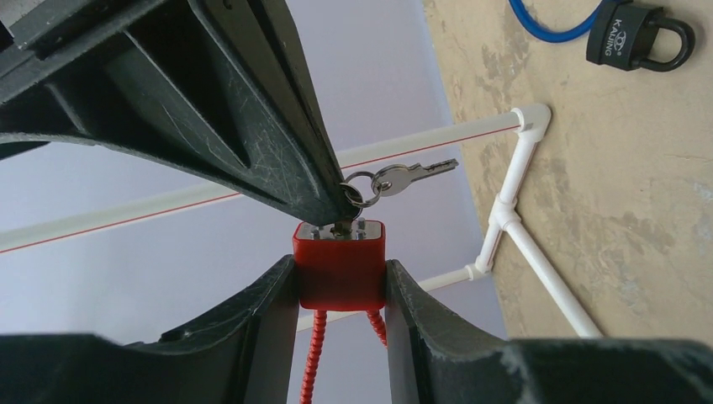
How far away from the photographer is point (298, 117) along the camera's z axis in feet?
0.36

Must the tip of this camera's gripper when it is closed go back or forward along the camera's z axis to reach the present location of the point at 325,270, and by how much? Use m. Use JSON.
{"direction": "back", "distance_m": 0.021}

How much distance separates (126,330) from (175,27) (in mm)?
772

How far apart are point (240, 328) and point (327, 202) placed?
0.176 feet

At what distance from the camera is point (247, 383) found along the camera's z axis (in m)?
0.07

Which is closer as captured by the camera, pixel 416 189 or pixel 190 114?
pixel 190 114

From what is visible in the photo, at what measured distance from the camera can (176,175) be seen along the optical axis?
706 millimetres

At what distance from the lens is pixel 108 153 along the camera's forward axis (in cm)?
69.6

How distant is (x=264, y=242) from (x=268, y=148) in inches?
25.41

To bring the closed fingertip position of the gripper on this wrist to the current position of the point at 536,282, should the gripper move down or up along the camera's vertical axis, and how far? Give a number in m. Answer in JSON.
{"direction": "down", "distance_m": 0.105}

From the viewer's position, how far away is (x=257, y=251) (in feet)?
2.38

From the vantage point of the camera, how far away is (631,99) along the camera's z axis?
35.8 cm

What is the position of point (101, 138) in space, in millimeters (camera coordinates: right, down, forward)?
(-82, -21, 112)

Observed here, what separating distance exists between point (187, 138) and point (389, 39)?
775 millimetres

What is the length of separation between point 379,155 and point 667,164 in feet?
0.94

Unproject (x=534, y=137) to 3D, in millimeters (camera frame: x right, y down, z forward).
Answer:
(232, -91, 484)

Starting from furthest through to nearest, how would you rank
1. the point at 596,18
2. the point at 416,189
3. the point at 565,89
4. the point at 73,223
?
1. the point at 416,189
2. the point at 565,89
3. the point at 73,223
4. the point at 596,18

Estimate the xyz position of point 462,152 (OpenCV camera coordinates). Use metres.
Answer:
(0.210, -0.109, 0.752)

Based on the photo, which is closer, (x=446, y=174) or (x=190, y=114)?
(x=190, y=114)

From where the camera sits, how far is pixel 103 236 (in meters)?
0.69

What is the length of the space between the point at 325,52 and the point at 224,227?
42.6 cm

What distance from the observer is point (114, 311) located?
0.69 meters

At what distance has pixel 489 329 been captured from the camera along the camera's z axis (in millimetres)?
777

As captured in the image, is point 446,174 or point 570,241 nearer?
point 570,241

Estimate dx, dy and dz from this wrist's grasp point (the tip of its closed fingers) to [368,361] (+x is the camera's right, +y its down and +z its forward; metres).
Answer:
(0.022, 0.300, 0.601)

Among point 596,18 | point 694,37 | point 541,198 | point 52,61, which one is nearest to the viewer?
point 52,61

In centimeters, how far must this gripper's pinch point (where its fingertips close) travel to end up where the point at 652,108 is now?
36.2
